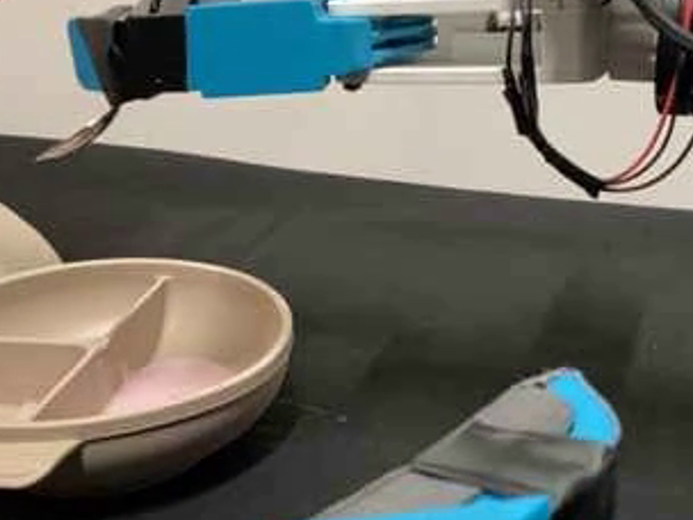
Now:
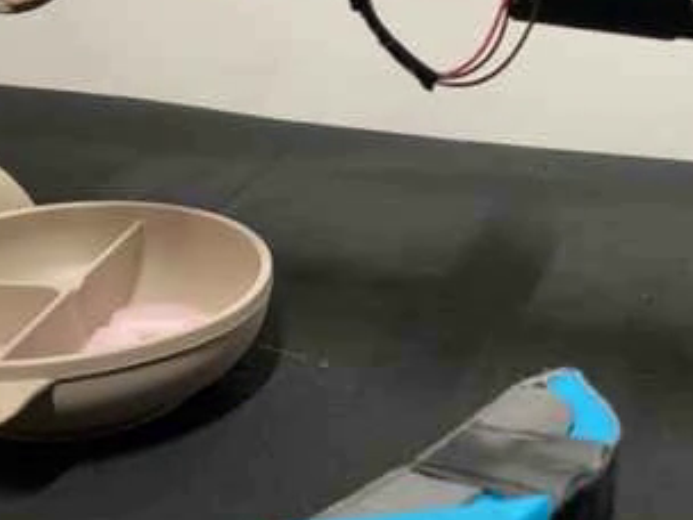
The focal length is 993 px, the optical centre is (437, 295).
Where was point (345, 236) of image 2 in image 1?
[364, 288]
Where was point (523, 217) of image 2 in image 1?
[538, 269]
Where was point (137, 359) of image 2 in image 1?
[162, 419]
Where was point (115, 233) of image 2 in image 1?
[140, 291]
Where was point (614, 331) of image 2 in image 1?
[629, 386]
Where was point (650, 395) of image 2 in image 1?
[665, 451]
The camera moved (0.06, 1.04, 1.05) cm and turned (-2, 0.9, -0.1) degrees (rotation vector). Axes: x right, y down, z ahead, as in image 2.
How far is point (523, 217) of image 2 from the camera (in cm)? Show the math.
Match in image 1: (538, 269)
Lens distortion: small
Corrected for the turn = (538, 269) rotated by (2, -0.9, 0.1) degrees = (522, 234)
Disparity in y = 234 − 217 = 17 px
Pixels from centre = 234 − 295 = -61 px
Depth = (focal length × move down − pixels from centre × move ahead) ÷ disparity = (993 × 1.04 − (-61) × 1.05) ÷ 17 = (1032.72 − (-64.05)) ÷ 17 = 1096.77 ÷ 17 = 64.5 cm
